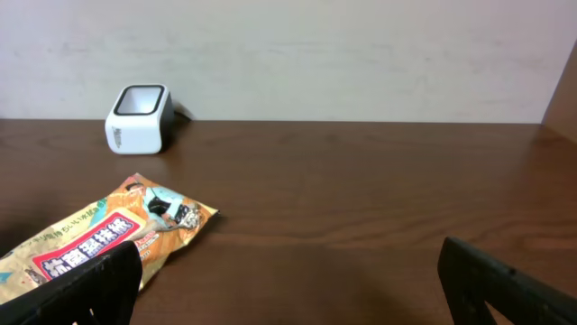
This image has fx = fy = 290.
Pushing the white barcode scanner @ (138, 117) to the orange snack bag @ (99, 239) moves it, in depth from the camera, closer
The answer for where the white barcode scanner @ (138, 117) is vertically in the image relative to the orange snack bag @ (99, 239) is up.
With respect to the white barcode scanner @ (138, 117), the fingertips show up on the right side of the frame.
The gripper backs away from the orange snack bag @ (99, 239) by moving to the right.
